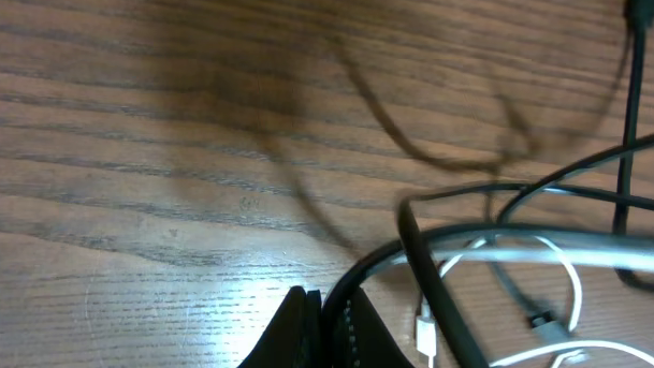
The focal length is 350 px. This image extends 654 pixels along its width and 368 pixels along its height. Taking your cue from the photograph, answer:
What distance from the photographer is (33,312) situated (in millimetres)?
133

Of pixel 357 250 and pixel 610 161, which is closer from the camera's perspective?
pixel 357 250

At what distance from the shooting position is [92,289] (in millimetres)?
136

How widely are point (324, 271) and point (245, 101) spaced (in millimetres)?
82

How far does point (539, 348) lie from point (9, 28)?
0.938 ft

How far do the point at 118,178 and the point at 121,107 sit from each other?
26 millimetres

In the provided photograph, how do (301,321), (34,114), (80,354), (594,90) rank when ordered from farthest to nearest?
(594,90) → (80,354) → (34,114) → (301,321)

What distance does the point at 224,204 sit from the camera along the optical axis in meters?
0.141

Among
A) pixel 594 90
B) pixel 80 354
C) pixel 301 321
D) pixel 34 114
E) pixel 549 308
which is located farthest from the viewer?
pixel 549 308

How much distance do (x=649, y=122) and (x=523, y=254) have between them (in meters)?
0.099

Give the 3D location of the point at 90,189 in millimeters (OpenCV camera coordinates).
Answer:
(-87, 2, 128)

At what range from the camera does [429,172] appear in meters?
0.160

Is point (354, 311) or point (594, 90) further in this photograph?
point (594, 90)

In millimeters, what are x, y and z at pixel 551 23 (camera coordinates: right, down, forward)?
(103, -74, 158)

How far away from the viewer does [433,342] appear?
6.98 inches

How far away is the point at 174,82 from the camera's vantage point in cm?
12.6

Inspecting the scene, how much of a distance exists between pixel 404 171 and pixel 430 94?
1.37 inches

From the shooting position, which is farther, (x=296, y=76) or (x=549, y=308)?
(x=549, y=308)

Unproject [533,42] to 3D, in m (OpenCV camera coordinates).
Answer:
(0.094, -0.065, 0.158)

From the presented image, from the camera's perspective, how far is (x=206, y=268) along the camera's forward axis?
0.145 m

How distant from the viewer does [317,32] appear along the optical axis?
0.441 feet

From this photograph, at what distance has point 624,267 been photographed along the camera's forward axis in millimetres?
206

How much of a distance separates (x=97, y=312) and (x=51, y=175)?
0.187 feet
